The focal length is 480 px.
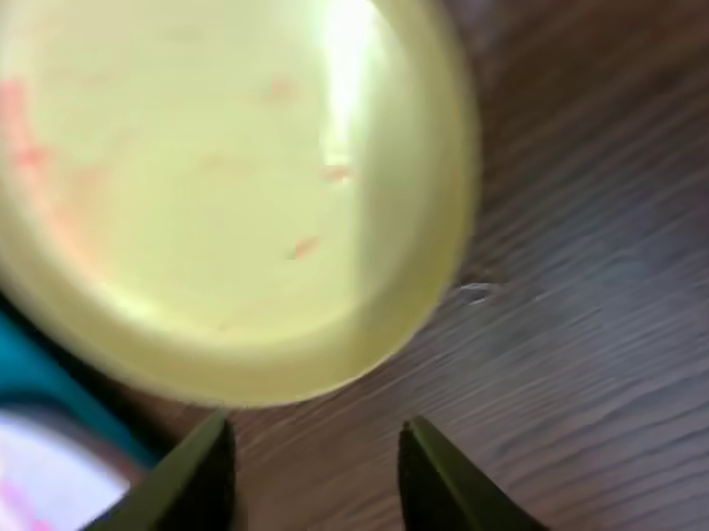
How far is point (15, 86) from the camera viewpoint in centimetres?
16.1

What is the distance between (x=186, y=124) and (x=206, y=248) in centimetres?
4.6

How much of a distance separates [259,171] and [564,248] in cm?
10.3

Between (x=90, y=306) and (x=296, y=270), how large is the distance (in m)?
0.095

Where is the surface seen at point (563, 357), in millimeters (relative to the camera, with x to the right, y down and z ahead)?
(75, 33, 180)

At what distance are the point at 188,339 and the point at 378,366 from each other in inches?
3.20

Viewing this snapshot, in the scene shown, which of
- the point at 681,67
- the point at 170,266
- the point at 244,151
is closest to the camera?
the point at 681,67

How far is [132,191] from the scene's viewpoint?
0.172 meters

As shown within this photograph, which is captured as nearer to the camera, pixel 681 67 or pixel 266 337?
pixel 681 67

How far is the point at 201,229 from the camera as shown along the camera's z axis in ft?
0.572

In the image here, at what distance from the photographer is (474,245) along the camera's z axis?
0.539 ft

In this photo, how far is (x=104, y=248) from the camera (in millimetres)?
186

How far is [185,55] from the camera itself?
0.147 metres

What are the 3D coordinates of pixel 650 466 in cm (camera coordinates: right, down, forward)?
(11.5, 7.9, 19.6)

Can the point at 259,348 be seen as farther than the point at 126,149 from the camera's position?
Yes

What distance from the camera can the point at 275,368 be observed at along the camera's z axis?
19.8 centimetres

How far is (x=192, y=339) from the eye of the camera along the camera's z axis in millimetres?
200

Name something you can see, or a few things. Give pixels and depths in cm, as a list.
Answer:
- yellow plate (201,192): 16.7 cm
